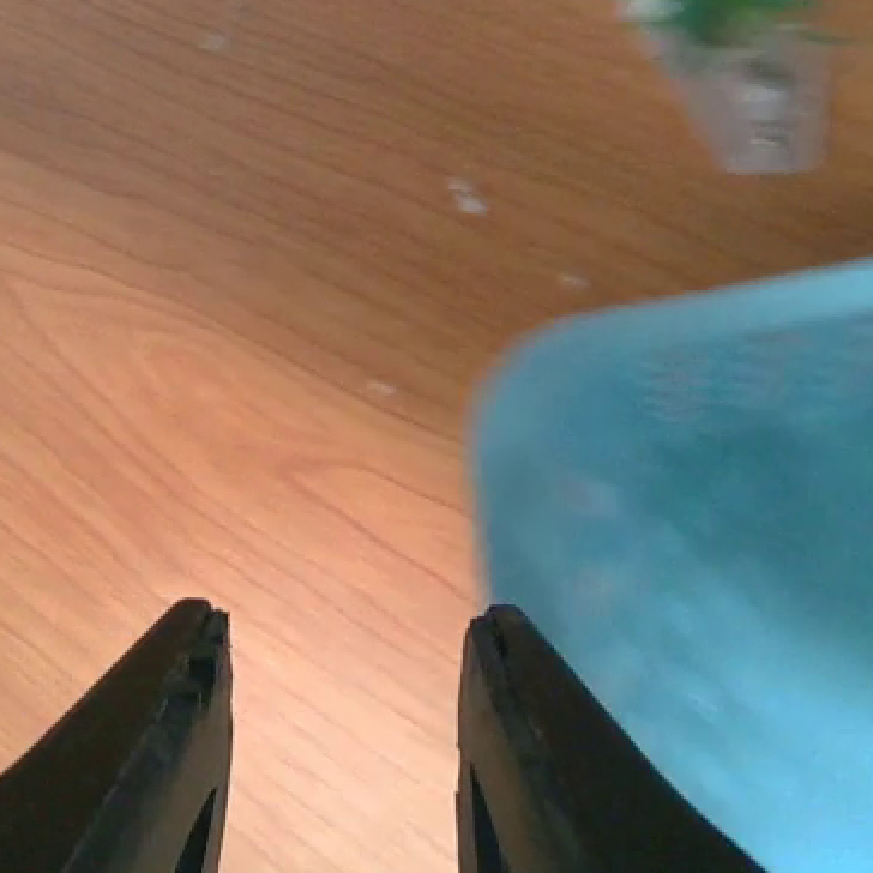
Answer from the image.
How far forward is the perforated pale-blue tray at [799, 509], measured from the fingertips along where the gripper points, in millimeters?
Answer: roughly 84 millimeters
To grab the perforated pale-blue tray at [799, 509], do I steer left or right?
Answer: right
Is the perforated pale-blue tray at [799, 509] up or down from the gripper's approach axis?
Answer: down
